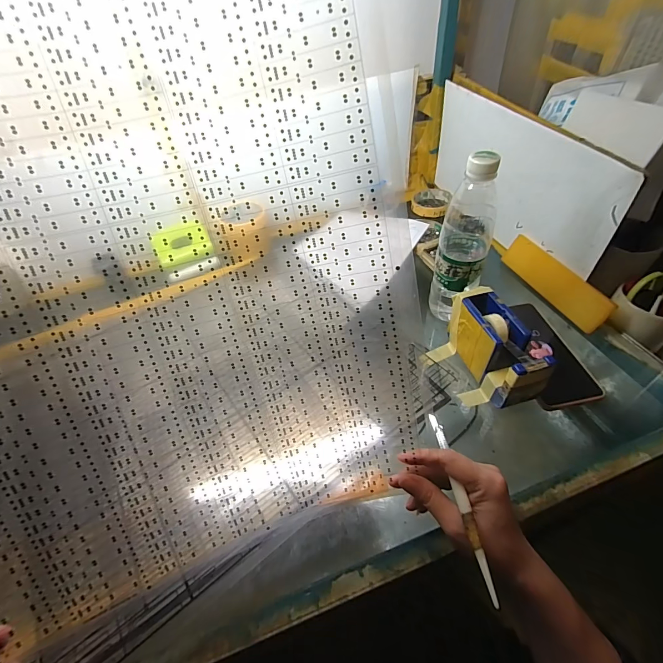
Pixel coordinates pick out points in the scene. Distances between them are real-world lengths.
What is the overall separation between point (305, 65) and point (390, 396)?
238 millimetres

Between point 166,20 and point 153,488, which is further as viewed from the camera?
point 153,488

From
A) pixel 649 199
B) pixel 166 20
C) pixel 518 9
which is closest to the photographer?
pixel 166 20

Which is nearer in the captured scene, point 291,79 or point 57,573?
point 291,79

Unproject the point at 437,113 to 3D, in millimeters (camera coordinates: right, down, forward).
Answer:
(218, -447, 702)

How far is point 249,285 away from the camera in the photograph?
10.02 inches

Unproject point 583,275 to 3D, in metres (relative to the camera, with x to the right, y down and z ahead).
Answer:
(0.365, -0.081, 0.496)

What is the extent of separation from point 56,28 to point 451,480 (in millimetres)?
420

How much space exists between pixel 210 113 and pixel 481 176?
28.2cm

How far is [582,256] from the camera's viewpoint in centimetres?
48.9

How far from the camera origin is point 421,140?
0.761m

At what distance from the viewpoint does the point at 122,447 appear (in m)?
0.257

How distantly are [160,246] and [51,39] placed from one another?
0.410 feet

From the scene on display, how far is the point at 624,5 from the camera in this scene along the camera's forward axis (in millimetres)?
493

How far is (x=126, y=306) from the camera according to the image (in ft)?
0.792

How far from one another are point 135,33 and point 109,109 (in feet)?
0.149

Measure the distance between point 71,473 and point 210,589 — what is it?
0.175 metres

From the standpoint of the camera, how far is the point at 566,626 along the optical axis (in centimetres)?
27.8

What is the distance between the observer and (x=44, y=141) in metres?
0.210

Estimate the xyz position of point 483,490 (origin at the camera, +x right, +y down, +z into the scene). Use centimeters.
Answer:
(12.8, 13.3, 28.6)

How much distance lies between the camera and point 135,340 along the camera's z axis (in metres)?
0.247

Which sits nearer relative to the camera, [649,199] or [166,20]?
[166,20]

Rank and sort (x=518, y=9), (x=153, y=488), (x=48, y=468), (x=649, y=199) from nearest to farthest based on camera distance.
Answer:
(x=48, y=468)
(x=153, y=488)
(x=649, y=199)
(x=518, y=9)
